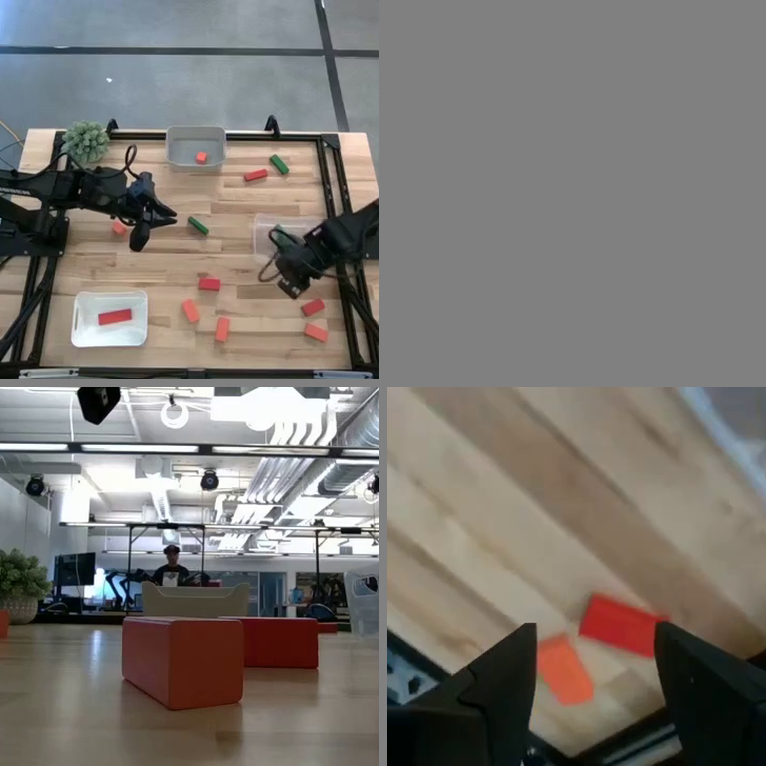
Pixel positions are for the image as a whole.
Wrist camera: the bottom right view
Operator: Width across the orange block at (563,670), please. Report lengths in inches.
Robot: 1.4
Operator: What's the range from the camera to the red block at (623,624) in inches?
Robot: 10.0
Operator: Estimate, in the real 3D scene, the distance from the red block at (623,624) to the orange block at (563,670). Report lengths in inches.
Robot: 2.9
